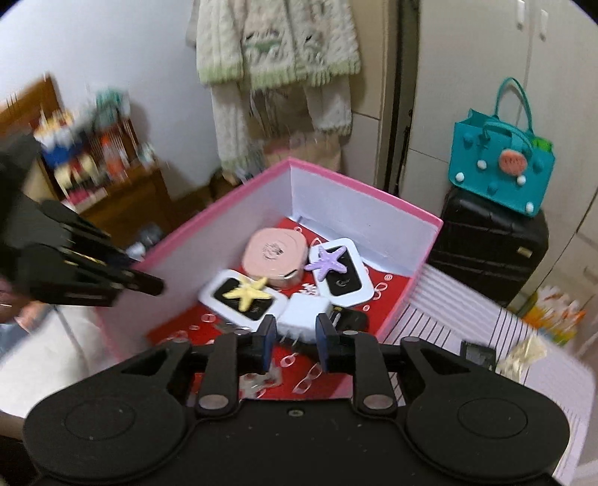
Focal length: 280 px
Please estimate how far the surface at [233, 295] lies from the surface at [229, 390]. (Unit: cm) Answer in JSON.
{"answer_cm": 25.1}

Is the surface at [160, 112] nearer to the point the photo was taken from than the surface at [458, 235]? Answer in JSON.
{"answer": false}

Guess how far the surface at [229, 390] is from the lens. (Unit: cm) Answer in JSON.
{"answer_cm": 6.1}

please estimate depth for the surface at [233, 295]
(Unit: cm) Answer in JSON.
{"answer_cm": 30.6}

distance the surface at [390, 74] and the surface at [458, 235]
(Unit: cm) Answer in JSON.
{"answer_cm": 68.0}

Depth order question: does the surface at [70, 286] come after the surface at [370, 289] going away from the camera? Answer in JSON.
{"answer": false}

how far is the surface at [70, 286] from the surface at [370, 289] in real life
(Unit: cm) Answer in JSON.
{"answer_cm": 28.4}

